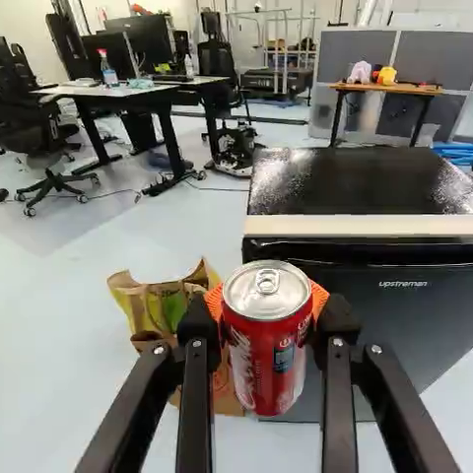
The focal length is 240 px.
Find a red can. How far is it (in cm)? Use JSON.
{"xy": [268, 303], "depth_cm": 13.9}
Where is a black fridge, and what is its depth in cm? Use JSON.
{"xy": [432, 258], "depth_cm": 33.8}
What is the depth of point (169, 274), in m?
1.38
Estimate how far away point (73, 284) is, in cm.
132.4
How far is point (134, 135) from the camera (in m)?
2.96
